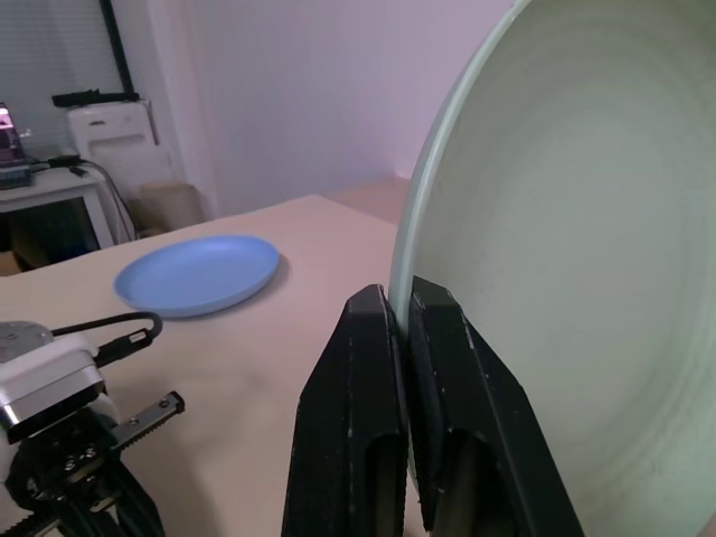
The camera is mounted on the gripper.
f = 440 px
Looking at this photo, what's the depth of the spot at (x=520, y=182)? 11.9 centimetres
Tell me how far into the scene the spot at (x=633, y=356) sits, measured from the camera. 15.4 centimetres
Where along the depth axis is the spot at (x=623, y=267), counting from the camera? 14.5 centimetres
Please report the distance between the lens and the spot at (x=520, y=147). 11.6 centimetres
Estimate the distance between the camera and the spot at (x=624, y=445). 15.3 centimetres
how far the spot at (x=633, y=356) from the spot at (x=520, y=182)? 8.4 centimetres
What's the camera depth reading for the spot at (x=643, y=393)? 15.8 centimetres
